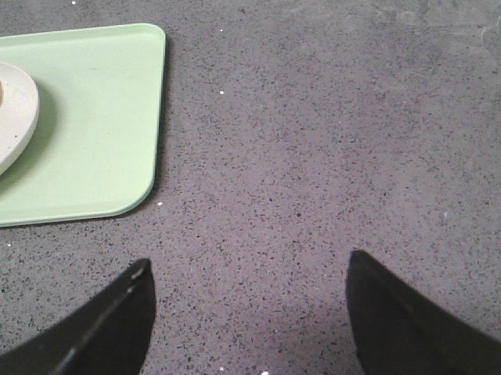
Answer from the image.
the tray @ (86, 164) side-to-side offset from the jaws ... 15 centimetres to the left
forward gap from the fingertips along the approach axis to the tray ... 24 centimetres
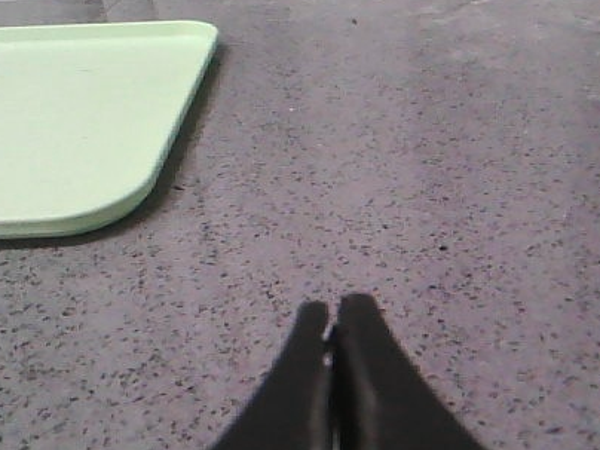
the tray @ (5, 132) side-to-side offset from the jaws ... 18 centimetres to the left
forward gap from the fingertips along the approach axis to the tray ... 27 centimetres
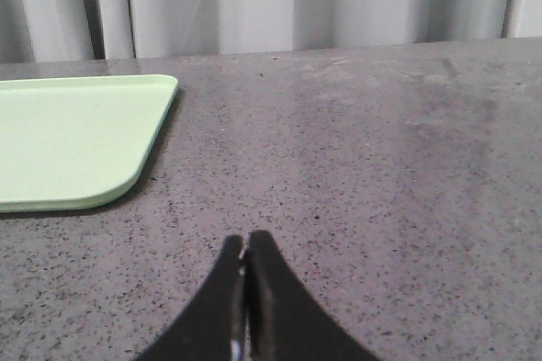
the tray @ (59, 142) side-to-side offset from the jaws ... 16 centimetres to the left
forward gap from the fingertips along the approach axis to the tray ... 27 centimetres
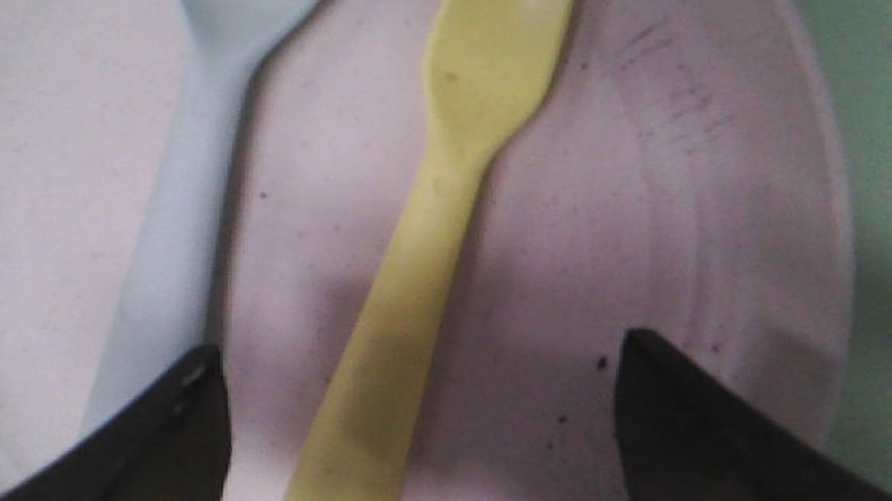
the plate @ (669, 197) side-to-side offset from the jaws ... 5 centimetres to the right
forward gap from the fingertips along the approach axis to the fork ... 6 centimetres
